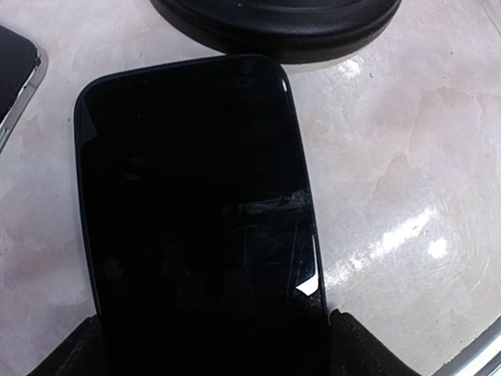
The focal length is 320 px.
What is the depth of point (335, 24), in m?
0.093
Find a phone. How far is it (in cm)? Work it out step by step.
Location: (199, 220)
Edges: (85, 248), (315, 219)
Size in pixels = √((315 − 85)² + (248 − 219)²) = 232 px
Physical size ≈ 7.1 cm
Distance from the camera = focal length × physical size / size in pixels = 320 × 7.1 / 232 = 9.8 cm
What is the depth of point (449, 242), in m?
0.097
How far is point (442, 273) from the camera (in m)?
0.095
